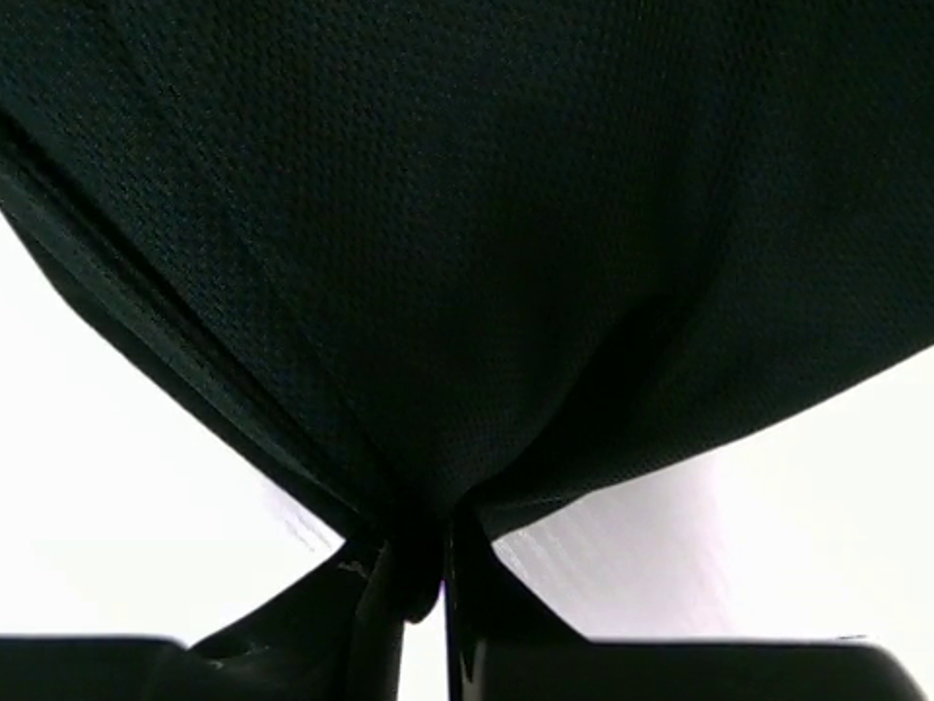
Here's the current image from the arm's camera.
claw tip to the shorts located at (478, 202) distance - 6.1 centimeters.
